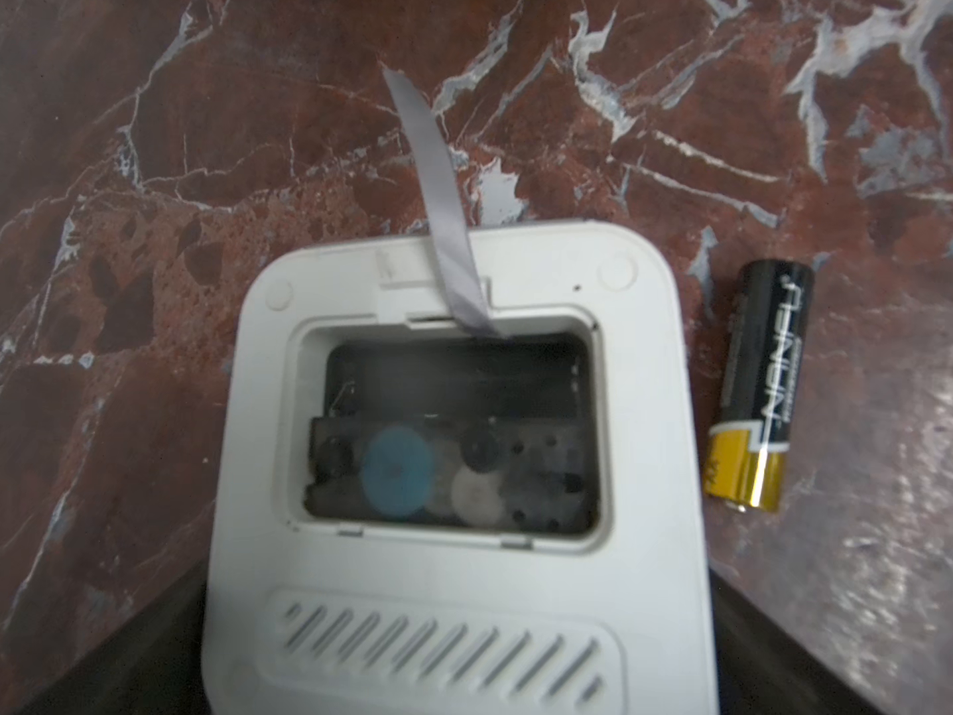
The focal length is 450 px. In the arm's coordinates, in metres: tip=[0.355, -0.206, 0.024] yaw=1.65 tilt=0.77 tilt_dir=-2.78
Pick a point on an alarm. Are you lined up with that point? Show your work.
Alarm: pixel (458, 593)
Going straight down, the gripper lands at: (444, 580)
Offset right in the image ≈ 0.009 m
Offset up in the image ≈ 0.004 m
Image right, in the arm's axes = (cos(yaw), sin(yaw)) = (cos(1.65), sin(1.65)) = (-0.079, 0.997)
Image up, in the arm's axes = (-sin(yaw), cos(yaw)) = (-0.997, -0.079)
Move = offset right · image right + offset up · image up = 0.009 · (-0.079, 0.997) + 0.004 · (-0.997, -0.079) = (-0.005, 0.009) m
Goal = tip + move = (0.355, -0.206) + (-0.005, 0.009) = (0.350, -0.197) m
Length of the move = √((-0.005)² + 0.009²) = 0.010 m
Lined up (within 0.02 m)? 0.010 < 0.02, so yes
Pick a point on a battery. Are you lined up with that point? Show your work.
Battery: pixel (764, 379)
Going straight down, the gripper lands at: (444, 580)
Offset right in the image ≈ 0.067 m
Offset up in the image ≈ 0.038 m
Image right, in the arm's axes = (cos(yaw), sin(yaw)) = (cos(1.65), sin(1.65)) = (-0.079, 0.997)
Image up, in the arm's axes = (-sin(yaw), cos(yaw)) = (-0.997, -0.079)
Move = offset right · image right + offset up · image up = 0.067 · (-0.079, 0.997) + 0.038 · (-0.997, -0.079) = (-0.043, 0.064) m
Goal = tip + move = (0.355, -0.206) + (-0.043, 0.064) = (0.312, -0.142) m
Length of the move = √((-0.043)² + 0.064²) = 0.077 m
Lined up (within 0.02 m)? 0.077 ≥ 0.02, so no
